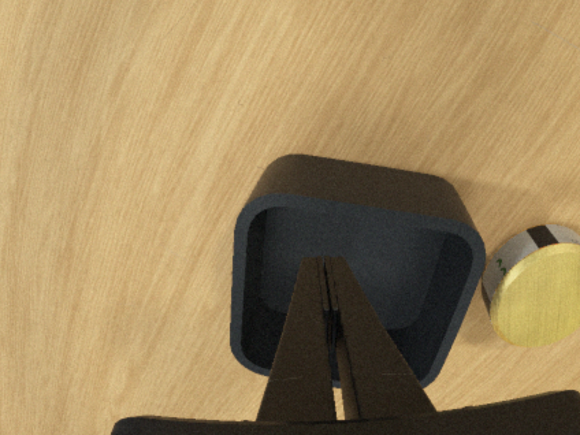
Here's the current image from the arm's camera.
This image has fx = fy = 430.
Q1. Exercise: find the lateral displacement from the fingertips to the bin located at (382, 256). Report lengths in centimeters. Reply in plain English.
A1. The lateral move that lines the hand up with the bin located at (382, 256) is 5.0 cm right.

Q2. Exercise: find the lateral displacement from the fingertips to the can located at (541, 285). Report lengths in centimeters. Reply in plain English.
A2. The lateral move that lines the hand up with the can located at (541, 285) is 14.6 cm right.

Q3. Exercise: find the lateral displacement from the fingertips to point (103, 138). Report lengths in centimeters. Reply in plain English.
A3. The lateral move that lines the hand up with point (103, 138) is 13.9 cm left.

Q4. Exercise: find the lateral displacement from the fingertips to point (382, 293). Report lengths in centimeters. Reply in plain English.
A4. The lateral move that lines the hand up with point (382, 293) is 5.4 cm right.

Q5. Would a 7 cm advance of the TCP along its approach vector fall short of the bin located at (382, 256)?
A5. Yes

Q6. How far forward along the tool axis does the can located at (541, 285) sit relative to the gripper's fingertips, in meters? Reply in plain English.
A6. Along the tool axis, the can located at (541, 285) sits beyond the tool tip by 0.075 m.

